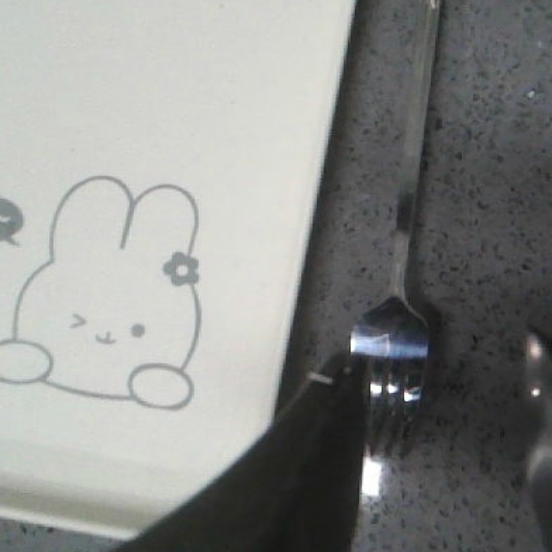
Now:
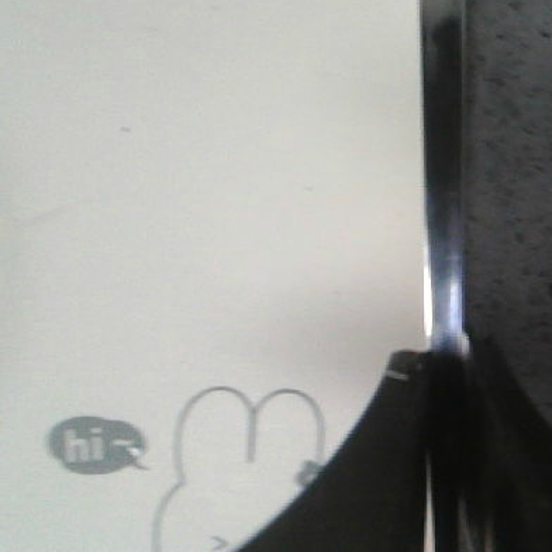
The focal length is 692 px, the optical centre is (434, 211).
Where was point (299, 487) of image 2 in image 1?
[166, 277]
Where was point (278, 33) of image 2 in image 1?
out of view
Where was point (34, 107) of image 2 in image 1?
out of view
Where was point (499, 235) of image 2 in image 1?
[393, 69]
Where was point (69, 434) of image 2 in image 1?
out of view
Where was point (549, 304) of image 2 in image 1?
[433, 136]
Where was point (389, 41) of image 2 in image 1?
out of view
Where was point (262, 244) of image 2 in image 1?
[164, 50]
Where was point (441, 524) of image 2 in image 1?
on the gripper
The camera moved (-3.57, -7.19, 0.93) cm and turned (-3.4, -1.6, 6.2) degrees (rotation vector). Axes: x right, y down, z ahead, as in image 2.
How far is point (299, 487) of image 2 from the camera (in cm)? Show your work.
Same point in image 1: (166, 277)
Lens distortion: small
Corrected for the turn = (166, 277) rotated by (3.4, 1.6, -6.2) degrees = (196, 262)
Parallax in y = 262 - 487 = -225 px
Pixels from centre = 262 - 211 = 51 px
Depth = (focal length * move down - pixels from centre * move ahead) / parallax = (692 * (-7.19) - 51 * 0.93) / (-225) = (-4975.48 - 47.43) / (-225) = -5022.91 / (-225) = 22.3 cm
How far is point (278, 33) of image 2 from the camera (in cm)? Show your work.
Same point in image 1: out of view, so can't triangulate
Depth by eye ~ 24.4 cm
